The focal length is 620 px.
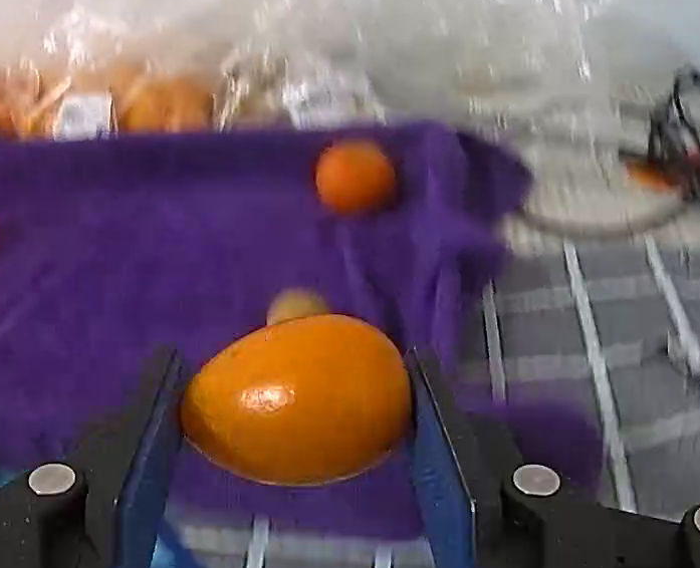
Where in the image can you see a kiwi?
(297,303)

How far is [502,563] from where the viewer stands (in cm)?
7.2

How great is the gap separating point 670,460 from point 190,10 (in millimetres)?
404

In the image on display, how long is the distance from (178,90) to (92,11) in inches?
3.86

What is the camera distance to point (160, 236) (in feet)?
1.065

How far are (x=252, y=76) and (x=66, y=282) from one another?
0.181 m

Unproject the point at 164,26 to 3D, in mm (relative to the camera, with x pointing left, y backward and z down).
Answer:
(134, -409, -186)

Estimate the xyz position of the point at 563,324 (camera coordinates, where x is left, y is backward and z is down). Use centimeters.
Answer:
(-9.3, -25.8, 1.9)

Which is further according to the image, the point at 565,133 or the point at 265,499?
the point at 565,133

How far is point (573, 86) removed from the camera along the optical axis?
37.3 cm

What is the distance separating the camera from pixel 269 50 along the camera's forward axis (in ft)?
1.284

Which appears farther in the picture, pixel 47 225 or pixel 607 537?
pixel 47 225

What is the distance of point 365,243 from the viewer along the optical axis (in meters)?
0.304

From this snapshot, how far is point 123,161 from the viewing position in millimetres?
351

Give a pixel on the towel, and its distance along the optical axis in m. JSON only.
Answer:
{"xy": [132, 286], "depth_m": 0.295}

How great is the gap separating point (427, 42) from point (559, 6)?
0.091 meters

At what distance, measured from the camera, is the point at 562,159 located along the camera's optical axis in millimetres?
348

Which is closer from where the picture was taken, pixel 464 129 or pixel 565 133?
pixel 464 129

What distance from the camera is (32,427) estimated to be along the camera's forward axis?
0.647 ft
